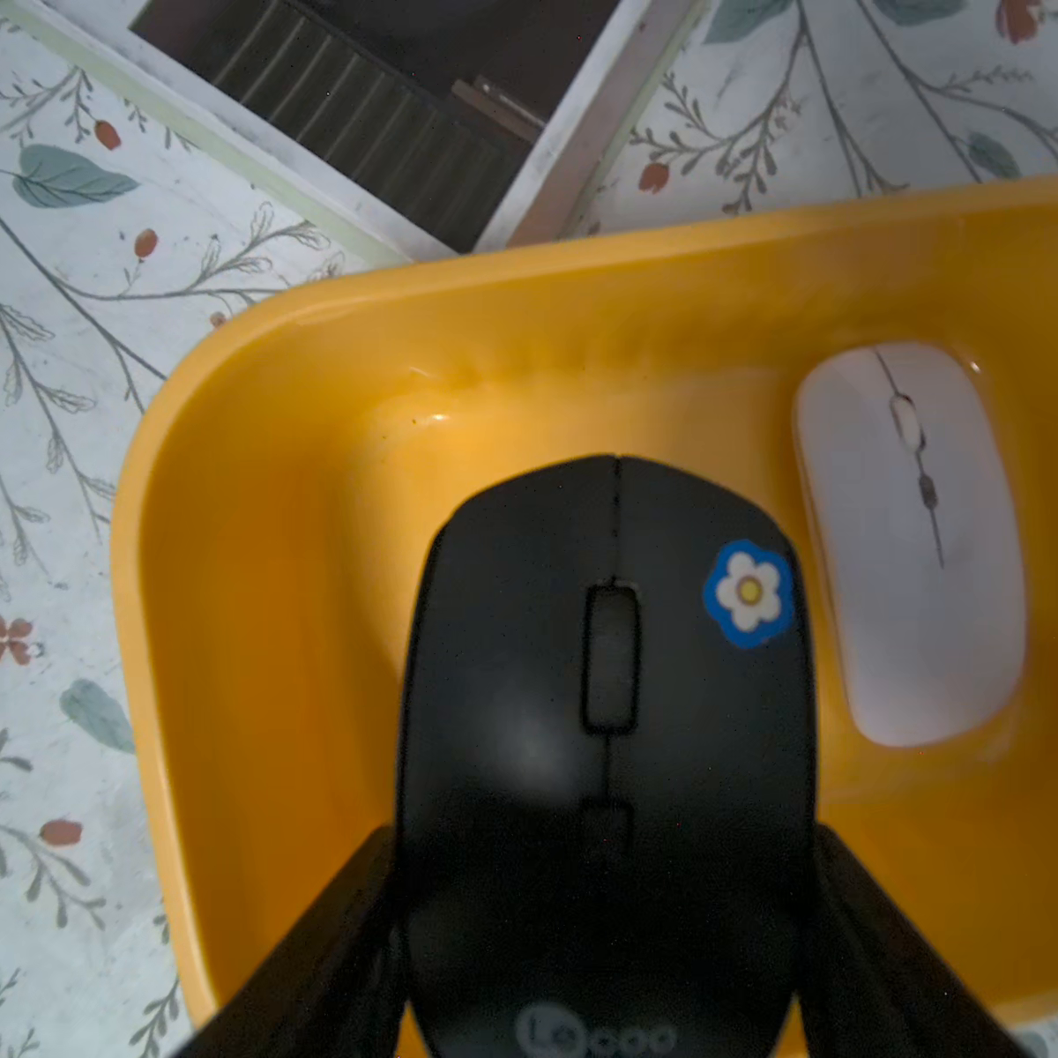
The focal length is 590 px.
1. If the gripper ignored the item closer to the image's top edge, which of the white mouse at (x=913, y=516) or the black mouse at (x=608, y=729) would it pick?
the black mouse
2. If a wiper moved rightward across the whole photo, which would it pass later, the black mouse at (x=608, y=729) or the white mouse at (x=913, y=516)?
the white mouse
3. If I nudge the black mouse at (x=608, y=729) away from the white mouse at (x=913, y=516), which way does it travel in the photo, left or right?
left
